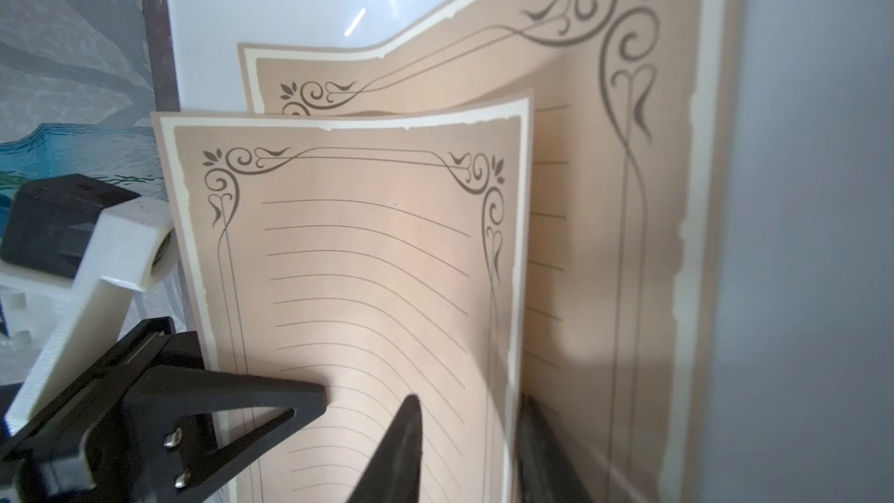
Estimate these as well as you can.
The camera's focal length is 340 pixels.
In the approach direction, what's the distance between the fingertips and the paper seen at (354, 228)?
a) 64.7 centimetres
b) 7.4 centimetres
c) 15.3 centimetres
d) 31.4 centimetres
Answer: b
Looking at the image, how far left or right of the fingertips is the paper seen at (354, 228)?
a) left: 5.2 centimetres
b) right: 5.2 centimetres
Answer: a
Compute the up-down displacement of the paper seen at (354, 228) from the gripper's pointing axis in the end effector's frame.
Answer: up: 1.3 centimetres
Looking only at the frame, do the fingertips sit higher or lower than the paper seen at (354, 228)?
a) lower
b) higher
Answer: a
